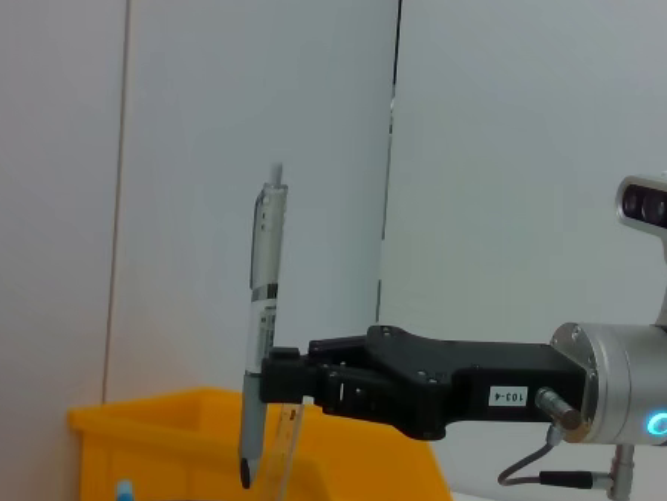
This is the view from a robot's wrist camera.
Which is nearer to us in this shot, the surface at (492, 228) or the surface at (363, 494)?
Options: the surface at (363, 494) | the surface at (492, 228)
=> the surface at (363, 494)
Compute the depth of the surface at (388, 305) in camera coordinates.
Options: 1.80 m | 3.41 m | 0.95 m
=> 0.95 m
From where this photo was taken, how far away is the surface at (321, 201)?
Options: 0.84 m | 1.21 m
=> 0.84 m
